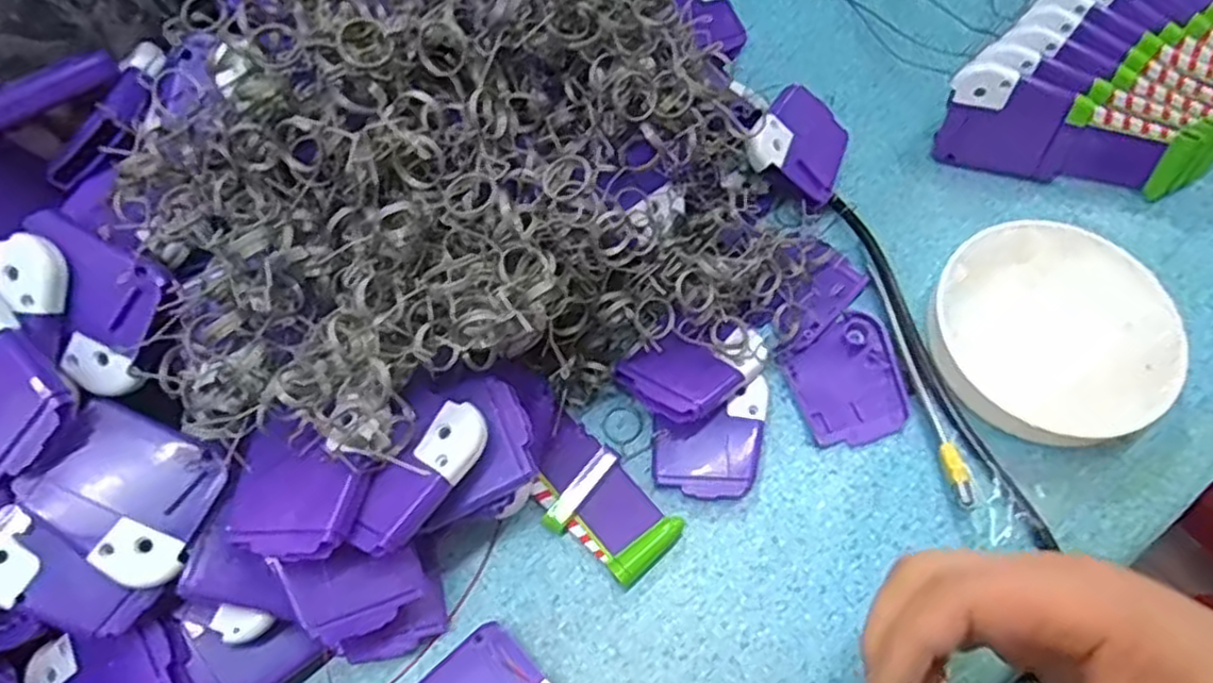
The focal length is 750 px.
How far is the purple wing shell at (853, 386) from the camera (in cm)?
35.6
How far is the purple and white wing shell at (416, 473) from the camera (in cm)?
27.6
